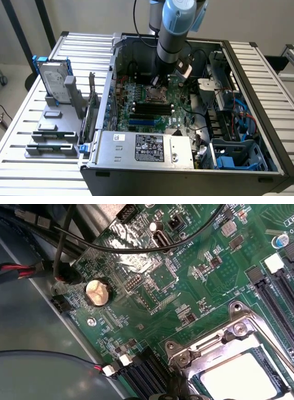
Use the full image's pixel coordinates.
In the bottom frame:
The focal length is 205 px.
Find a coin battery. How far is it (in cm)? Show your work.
Position in the image: (96, 292)
Edges: (89, 281), (106, 303)
Size in pixels = sqrt((106 - 89)^2 + (303 - 281)^2) = 28 px
True size ≈ 2.0 cm
Depth = focal length * true size / size in pixels = 205 * 2.0 / 28 = 14.6 cm
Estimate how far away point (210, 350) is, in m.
0.145
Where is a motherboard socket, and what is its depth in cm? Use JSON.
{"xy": [231, 338], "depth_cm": 14.0}
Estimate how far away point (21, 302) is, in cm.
15.1
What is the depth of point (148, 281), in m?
0.148
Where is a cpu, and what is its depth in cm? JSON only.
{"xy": [238, 379], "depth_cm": 14.5}
